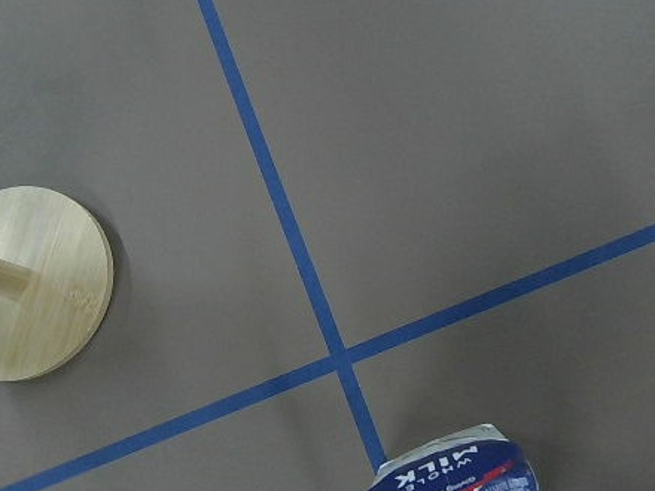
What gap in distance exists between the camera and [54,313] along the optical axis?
0.451 m

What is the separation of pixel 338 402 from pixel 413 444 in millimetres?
51

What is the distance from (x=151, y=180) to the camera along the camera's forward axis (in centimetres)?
47.3

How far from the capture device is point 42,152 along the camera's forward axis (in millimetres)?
489

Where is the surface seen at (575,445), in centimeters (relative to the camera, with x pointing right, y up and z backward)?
(14.5, -11.7, -40.1)

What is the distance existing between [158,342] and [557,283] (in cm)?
25.4

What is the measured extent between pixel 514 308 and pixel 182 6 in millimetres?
312

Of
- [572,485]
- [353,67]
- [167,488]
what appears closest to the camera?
[572,485]

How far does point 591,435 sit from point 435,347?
0.340ft

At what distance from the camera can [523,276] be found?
1.392 feet

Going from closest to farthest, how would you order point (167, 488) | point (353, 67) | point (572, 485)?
1. point (572, 485)
2. point (167, 488)
3. point (353, 67)

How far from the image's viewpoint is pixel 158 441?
0.437m

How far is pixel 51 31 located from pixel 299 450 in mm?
344

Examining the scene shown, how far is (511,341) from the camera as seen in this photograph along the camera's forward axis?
0.418 metres

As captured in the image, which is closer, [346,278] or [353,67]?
[346,278]

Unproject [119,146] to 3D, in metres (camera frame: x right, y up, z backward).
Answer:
(-0.142, 0.068, -0.481)

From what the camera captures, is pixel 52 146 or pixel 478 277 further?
pixel 52 146

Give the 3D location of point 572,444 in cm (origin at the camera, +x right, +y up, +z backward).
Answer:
(14.3, -11.7, -40.1)

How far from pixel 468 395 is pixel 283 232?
0.155 m

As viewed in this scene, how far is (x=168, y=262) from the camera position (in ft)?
1.507

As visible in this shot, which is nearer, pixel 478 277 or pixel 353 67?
pixel 478 277

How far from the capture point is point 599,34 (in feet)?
1.471

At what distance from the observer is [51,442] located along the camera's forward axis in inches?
17.56
